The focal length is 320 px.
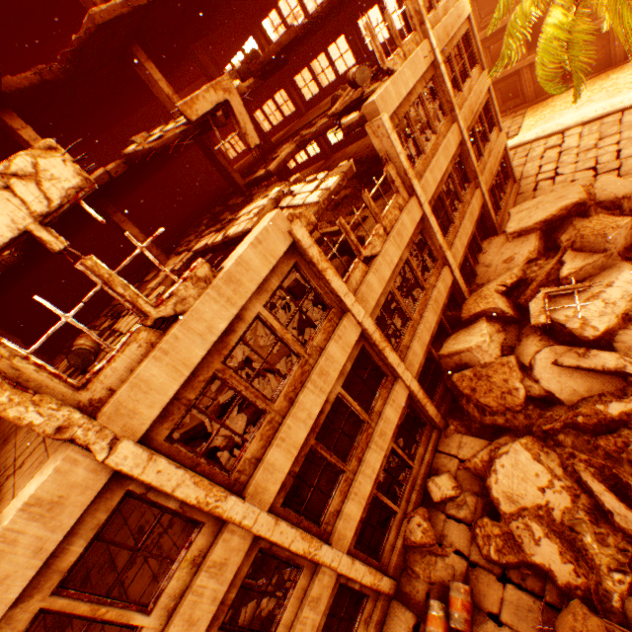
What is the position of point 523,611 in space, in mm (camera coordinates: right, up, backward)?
(4828, -6870, -7340)

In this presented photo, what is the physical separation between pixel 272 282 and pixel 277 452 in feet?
11.3

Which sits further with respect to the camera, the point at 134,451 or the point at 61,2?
the point at 61,2

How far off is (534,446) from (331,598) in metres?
6.36

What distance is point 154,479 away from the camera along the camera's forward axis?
4.75 m

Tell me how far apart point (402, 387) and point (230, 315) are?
6040 mm

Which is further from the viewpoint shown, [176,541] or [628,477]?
[628,477]

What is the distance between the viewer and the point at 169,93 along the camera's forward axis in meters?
12.0

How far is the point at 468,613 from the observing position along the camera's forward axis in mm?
7535

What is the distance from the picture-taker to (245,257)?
19.5 ft

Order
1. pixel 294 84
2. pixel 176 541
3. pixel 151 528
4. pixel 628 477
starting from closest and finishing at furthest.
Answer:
pixel 151 528, pixel 176 541, pixel 628 477, pixel 294 84

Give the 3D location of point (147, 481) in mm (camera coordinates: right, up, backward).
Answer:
(-2495, -2452, -4684)

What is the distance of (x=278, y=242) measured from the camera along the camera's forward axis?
6.48 m

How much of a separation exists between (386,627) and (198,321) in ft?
31.8

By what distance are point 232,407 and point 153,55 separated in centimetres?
1548

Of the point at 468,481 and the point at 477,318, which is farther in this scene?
the point at 477,318

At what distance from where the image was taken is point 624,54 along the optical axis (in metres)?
21.2

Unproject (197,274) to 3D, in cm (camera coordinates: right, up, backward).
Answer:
(-204, 72, -543)

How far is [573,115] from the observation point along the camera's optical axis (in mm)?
20484

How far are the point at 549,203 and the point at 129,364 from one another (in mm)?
15334

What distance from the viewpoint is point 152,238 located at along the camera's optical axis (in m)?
5.05

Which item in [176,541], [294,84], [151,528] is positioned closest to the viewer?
[151,528]

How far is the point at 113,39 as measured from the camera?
9.96 metres
